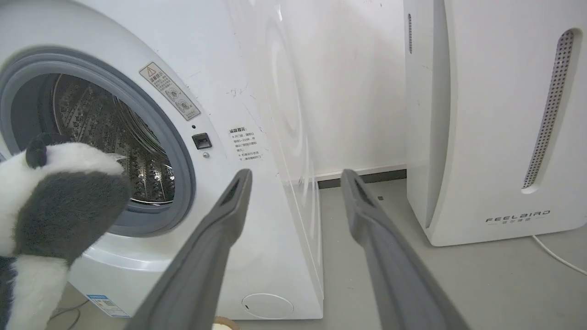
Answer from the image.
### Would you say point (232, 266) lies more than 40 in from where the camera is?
no

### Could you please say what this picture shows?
A gripper's two grey fingers reach toward a white front-loading washing machine, with a black and white plush toy on the left and another white appliance on the right.

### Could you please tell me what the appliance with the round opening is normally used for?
It is a washing machine, which is normally used for washing clothes.

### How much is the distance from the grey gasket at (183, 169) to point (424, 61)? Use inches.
19.1 in

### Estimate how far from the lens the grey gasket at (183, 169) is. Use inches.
13.7 in

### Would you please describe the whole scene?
A white front-loading machine with an open round drum stands on a grey floor against a white wall, and a black and white plush toy is in front of it at the left. On the right is a white appliance labelled FEELBIRD, with a pale cable running along the floor beside it. Two dark grey gripper fingers extend into the view from the bottom.

